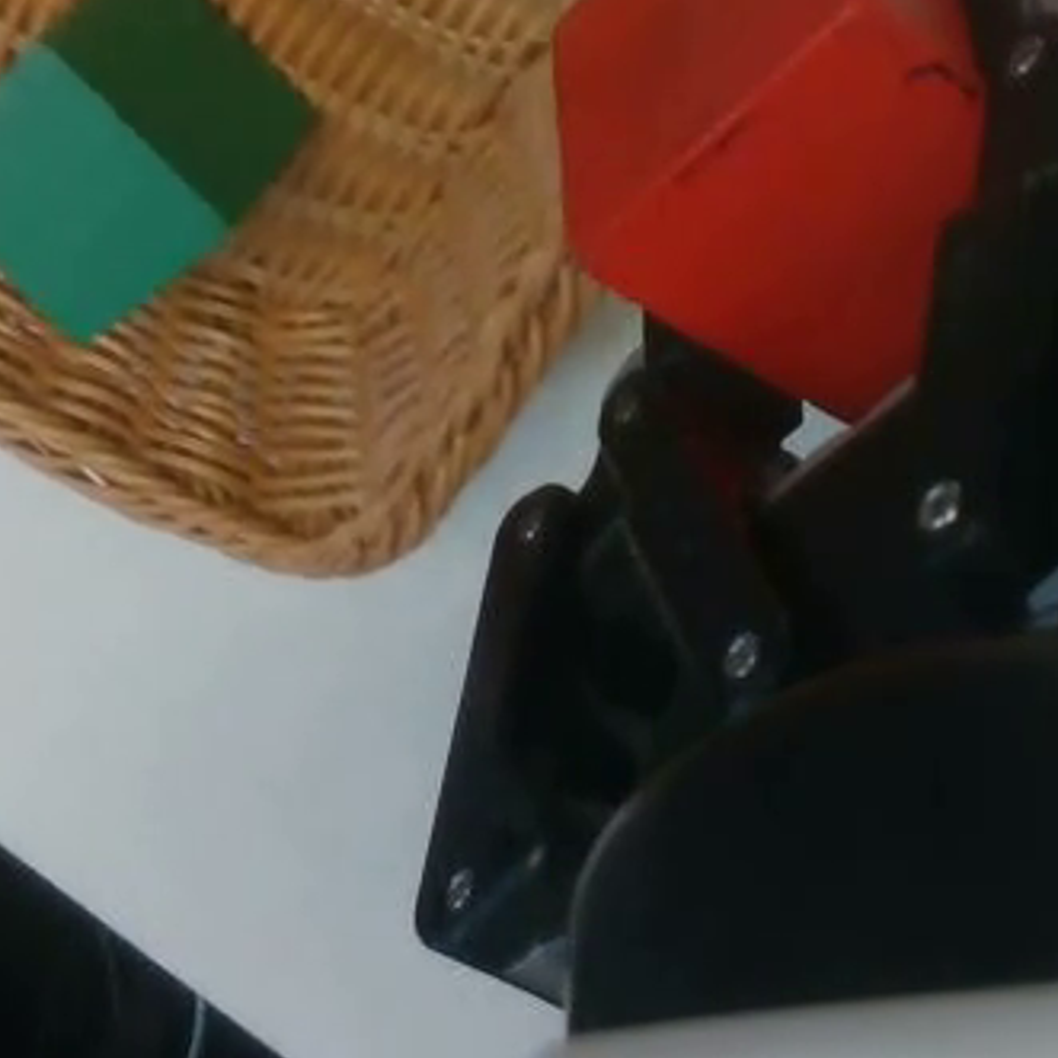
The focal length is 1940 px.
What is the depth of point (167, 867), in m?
0.604
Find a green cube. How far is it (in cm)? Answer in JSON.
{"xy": [107, 164], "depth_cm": 36.6}
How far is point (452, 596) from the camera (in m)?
0.506
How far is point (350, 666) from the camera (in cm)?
53.1
